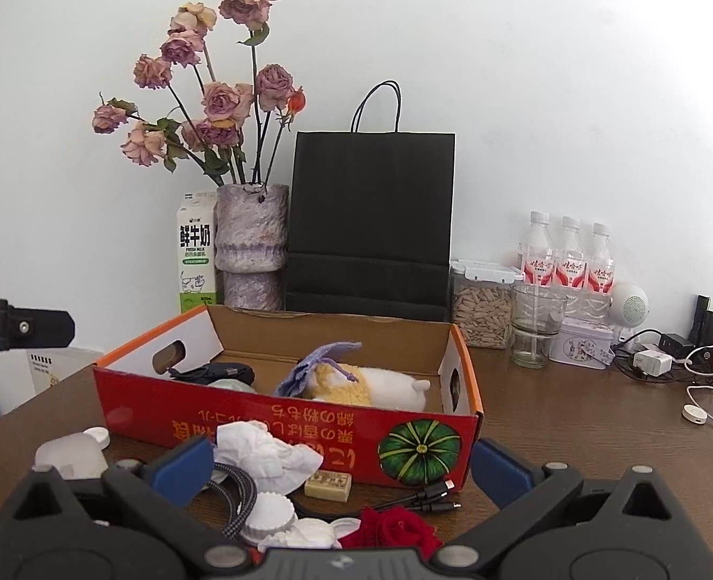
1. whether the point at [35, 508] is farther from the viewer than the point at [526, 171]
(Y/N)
N
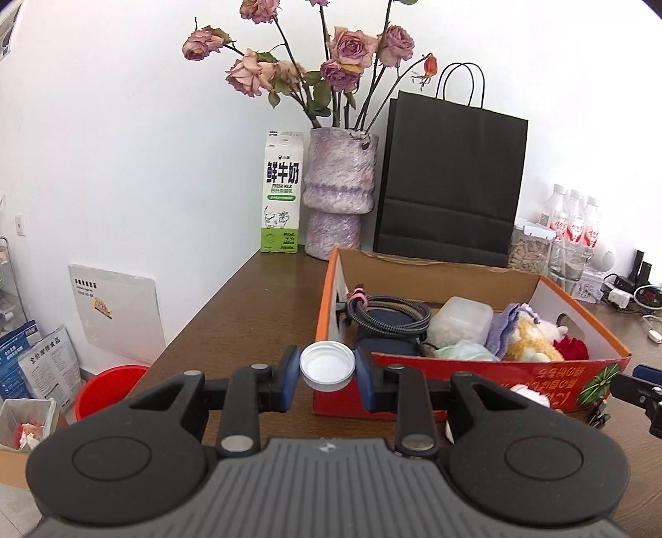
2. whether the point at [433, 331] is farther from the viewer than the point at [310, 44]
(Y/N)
N
